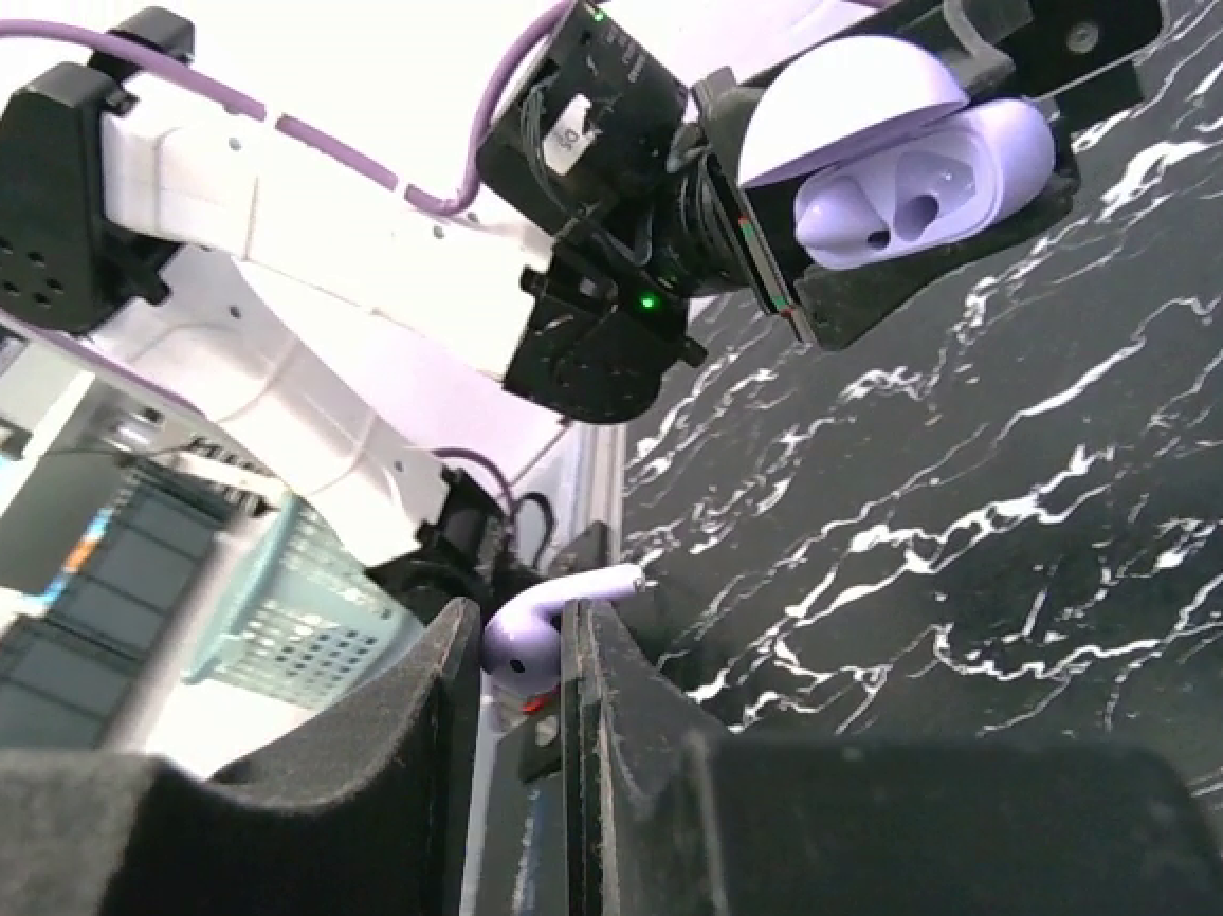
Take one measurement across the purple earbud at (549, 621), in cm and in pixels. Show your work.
True span ~ 2.6 cm
Edges: (498, 681), (595, 570)
Apparent span = sqrt((595 - 498)**2 + (681 - 570)**2) = 147 px
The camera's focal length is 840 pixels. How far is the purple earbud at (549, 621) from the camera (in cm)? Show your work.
Depth = focal length * true span / apparent span = 840 * 2.6 / 147 = 14.9 cm
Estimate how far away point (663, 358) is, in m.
0.347
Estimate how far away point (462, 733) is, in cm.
9.1
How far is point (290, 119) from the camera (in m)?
0.332
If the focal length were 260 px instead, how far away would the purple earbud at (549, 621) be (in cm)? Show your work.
Depth = focal length * true span / apparent span = 260 * 2.6 / 147 = 4.6 cm
